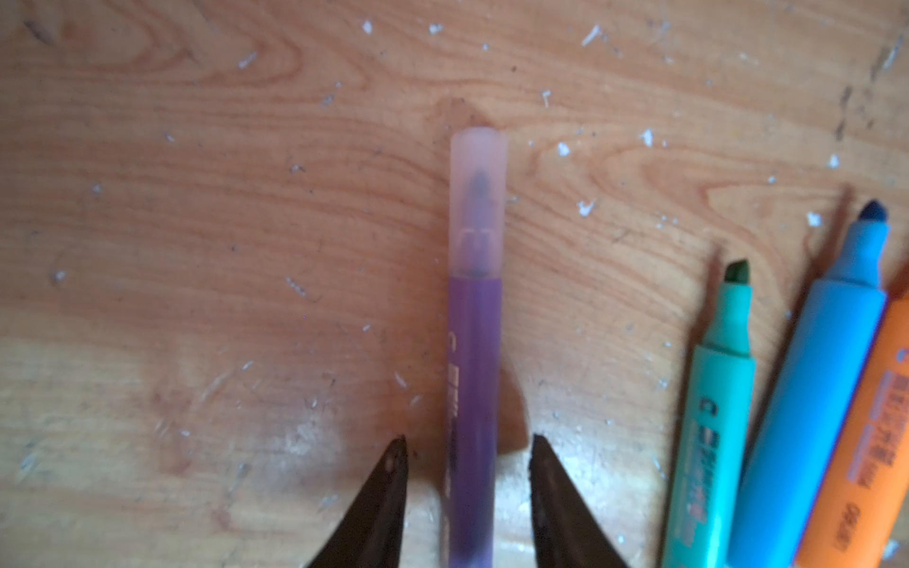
is the orange pen located at (841, 519) sitting to the right of the fingers?
A: No
B: Yes

B: Yes

In this wrist-camera shot, is the orange pen located at (841, 519) to the right or the left of the purple pen located at (475, 493)?
A: right
B: left

A: right

With the teal felt-tip pen located at (721, 383) held fixed, is a leftward move what the gripper needs to line up with it?
A: No
B: Yes

A: No

In the image, to move the orange pen located at (841, 519) to the teal felt-tip pen located at (721, 383), is the direction down or up?
A: down
B: up

B: up

